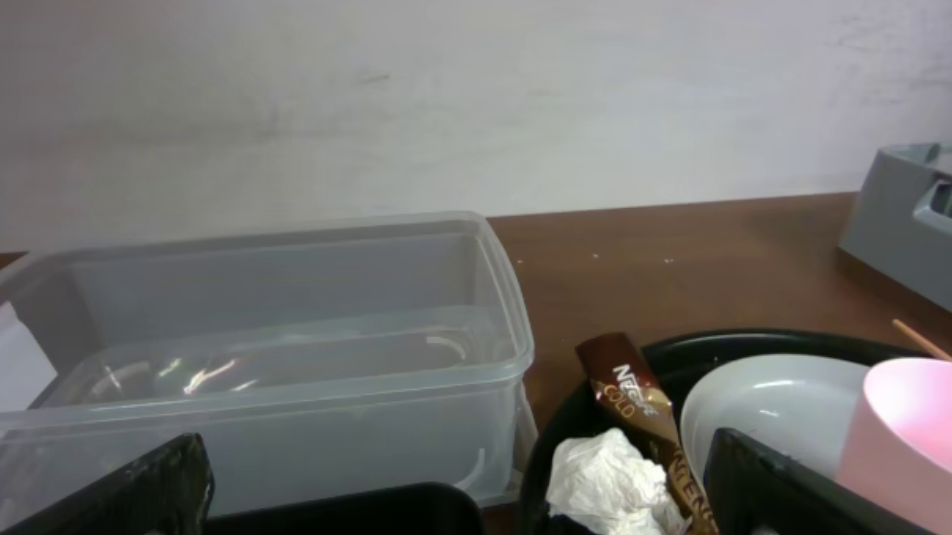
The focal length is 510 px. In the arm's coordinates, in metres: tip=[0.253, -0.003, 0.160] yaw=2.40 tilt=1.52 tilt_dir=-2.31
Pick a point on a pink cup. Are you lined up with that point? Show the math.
Pink cup: pixel (904, 452)
Where the gripper would land, going straight down: below the picture
Gap right in the picture ≈ 0.172 m
Gap up in the picture ≈ 0.074 m
Picture right, in the arm's axes = (cos(yaw), sin(yaw)) = (cos(2.40), sin(2.40)) = (-0.737, 0.675)
Picture up, in the arm's axes = (-sin(yaw), cos(yaw)) = (-0.675, -0.737)
Move = gap right · picture right + gap up · picture up = 0.172 · (-0.737, 0.675) + 0.074 · (-0.675, -0.737) = (-0.177, 0.062) m
Target = tip + move = (0.253, -0.003) + (-0.177, 0.062) = (0.076, 0.059) m
Length of the move = √((-0.177)² + 0.062²) = 0.188 m
Lined up (within 0.02 m)? 0.188 ≥ 0.02, so no
